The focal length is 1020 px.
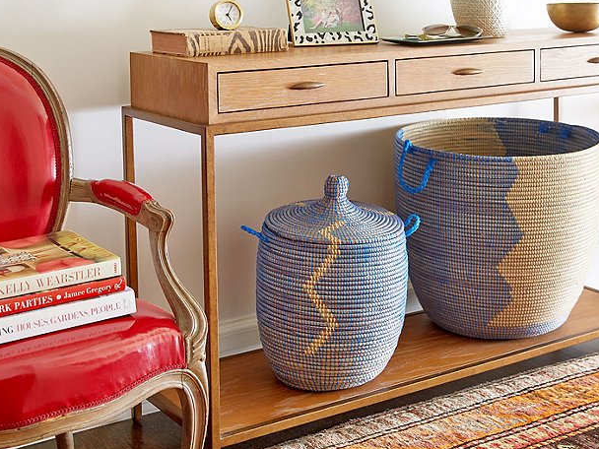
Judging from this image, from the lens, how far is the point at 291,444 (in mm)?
2388

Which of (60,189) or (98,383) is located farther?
(60,189)

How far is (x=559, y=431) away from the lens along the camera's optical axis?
2396 mm

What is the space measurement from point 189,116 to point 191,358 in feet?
1.72

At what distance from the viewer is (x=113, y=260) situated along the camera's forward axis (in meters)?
1.90

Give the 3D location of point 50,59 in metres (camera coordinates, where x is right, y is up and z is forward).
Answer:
(-0.56, 0.37, 2.34)

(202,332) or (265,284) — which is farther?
(265,284)

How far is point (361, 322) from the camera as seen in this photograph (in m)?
2.34

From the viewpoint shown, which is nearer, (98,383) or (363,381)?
(98,383)

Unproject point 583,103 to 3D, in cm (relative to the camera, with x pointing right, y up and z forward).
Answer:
(92, 39, 325)

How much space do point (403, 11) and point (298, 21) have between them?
1.70 ft

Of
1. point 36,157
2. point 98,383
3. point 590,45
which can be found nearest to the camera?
point 98,383

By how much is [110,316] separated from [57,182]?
413mm

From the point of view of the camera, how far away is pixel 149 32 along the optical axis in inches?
96.5

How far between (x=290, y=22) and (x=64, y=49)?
0.52m

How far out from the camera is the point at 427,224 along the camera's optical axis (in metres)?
2.62

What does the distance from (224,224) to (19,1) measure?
745 millimetres

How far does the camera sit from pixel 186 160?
2564mm

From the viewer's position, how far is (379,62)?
7.45 feet

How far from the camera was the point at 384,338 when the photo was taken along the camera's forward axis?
240 centimetres

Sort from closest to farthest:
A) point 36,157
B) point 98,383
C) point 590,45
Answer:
point 98,383 → point 36,157 → point 590,45

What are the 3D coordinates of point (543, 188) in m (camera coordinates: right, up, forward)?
(0.61, 0.09, 2.52)

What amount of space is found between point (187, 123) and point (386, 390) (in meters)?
0.80
